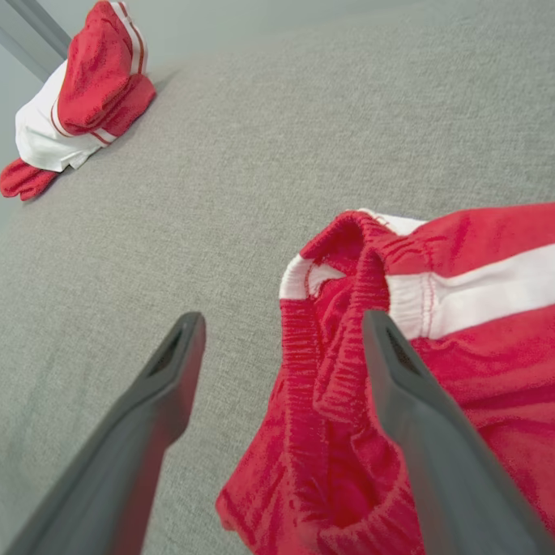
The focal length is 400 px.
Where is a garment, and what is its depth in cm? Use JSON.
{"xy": [96, 94], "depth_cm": 36.9}
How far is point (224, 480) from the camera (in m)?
0.188
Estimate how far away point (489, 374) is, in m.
0.117
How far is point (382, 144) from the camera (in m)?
0.225
